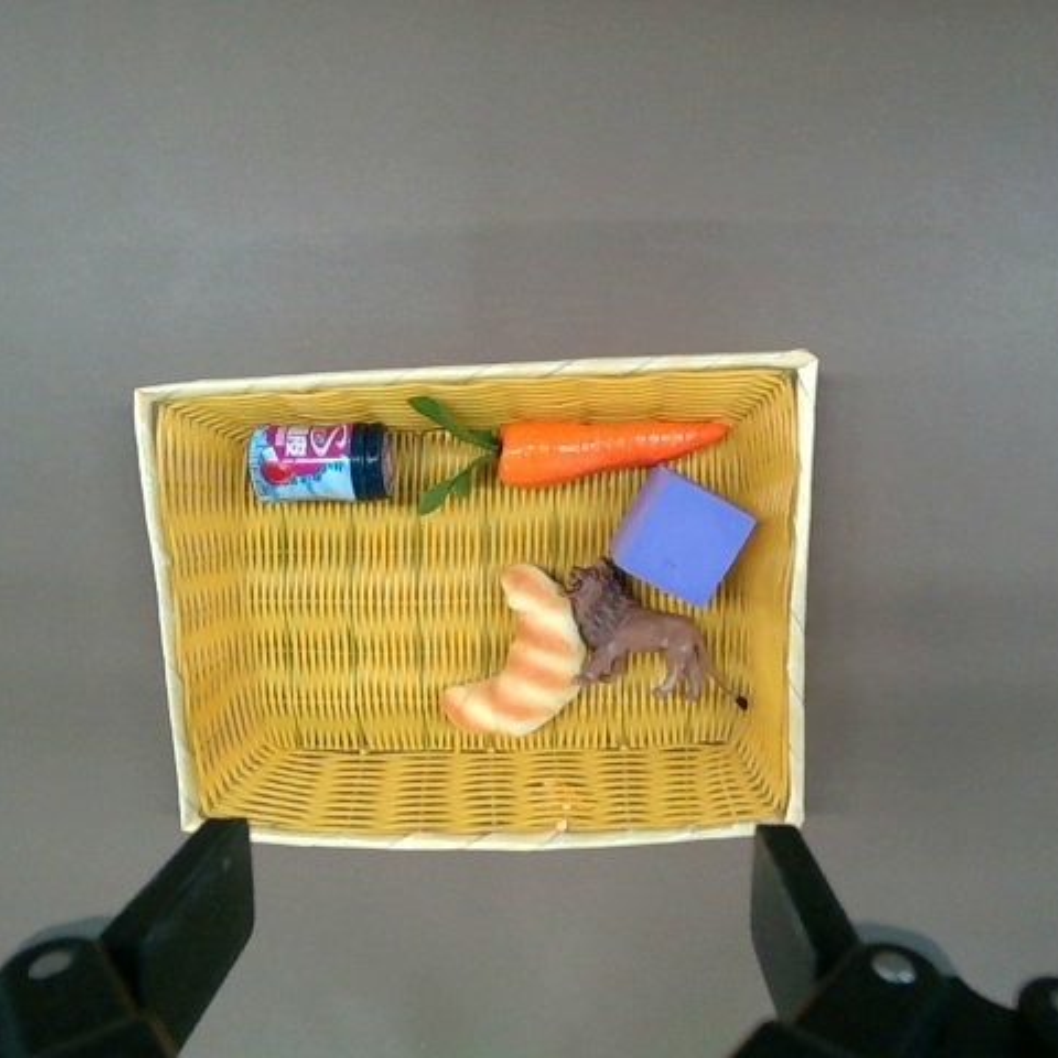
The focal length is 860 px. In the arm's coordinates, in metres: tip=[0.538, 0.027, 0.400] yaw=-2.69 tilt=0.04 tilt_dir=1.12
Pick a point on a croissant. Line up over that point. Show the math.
Croissant: pixel (510, 704)
Going straight down, the gripper lands at: (564, 537)
Error right in the image ≈ -0.035 m
Error up in the image ≈ -0.102 m
Image right, in the arm's axes = (cos(yaw), sin(yaw)) = (cos(-2.69), sin(-2.69)) = (-0.900, -0.436)
Image up, in the arm's axes = (-sin(yaw), cos(yaw)) = (0.436, -0.900)
Move = error right * image right + error up * image up = -0.035 * (-0.900, -0.436) + (-0.102) * (0.436, -0.900) = (-0.013, 0.107) m
New position = tip + move = (0.538, 0.027) + (-0.013, 0.107) = (0.525, 0.134) m
Distance to move = sqrt((-0.013)^2 + 0.107^2) = 0.108 m
Lined up before the move (within 0.02 m)? 0.108 >= 0.02, so no
